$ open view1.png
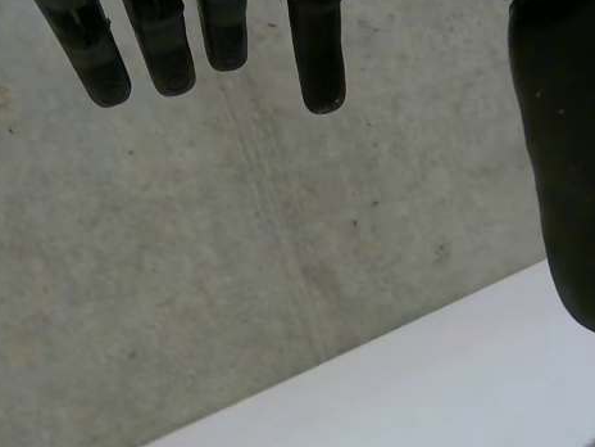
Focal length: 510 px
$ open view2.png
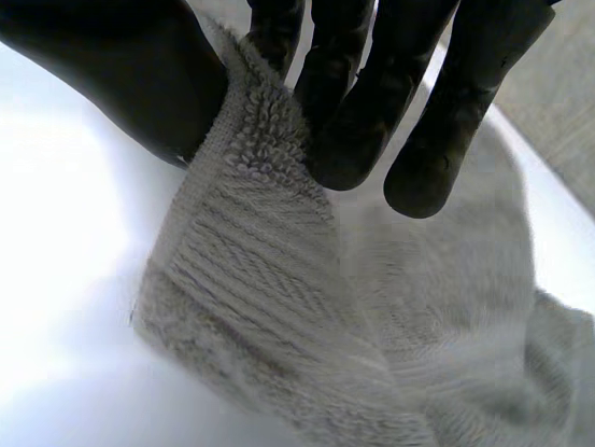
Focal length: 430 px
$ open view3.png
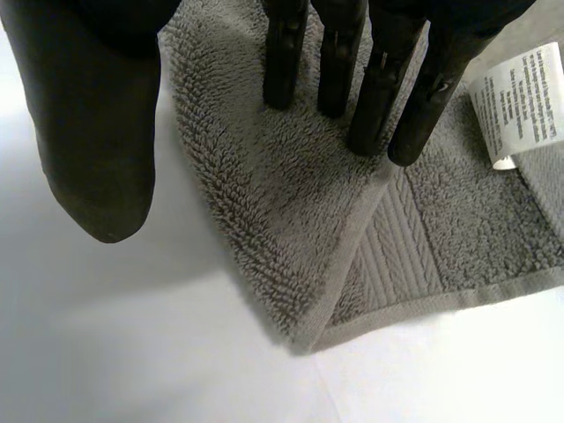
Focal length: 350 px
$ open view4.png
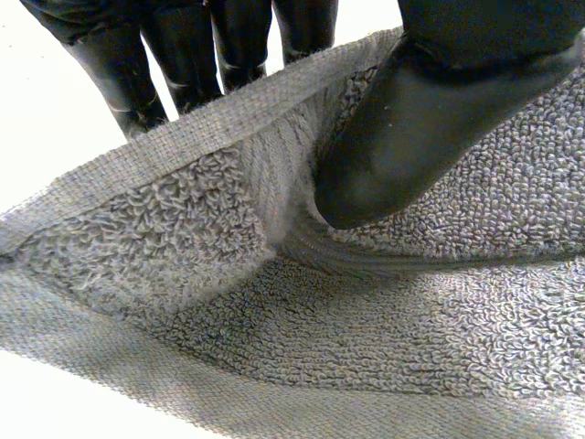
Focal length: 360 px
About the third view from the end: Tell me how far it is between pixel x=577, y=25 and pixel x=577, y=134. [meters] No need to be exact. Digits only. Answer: 0.15
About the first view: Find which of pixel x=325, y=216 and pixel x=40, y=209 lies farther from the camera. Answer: pixel x=325, y=216
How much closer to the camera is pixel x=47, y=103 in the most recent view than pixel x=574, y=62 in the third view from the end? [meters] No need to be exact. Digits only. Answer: 0.09
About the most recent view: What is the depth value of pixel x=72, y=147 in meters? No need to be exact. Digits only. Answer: 0.52
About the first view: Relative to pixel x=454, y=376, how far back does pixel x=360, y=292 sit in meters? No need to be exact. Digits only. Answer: 0.16
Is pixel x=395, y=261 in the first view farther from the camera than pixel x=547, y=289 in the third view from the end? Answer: Yes.
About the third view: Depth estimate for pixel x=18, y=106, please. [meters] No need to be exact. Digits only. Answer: 0.23
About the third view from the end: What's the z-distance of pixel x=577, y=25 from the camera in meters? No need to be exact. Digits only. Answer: 0.58
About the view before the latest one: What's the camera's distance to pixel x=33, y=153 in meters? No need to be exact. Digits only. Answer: 0.23
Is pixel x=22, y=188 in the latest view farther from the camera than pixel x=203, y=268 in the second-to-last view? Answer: Yes.
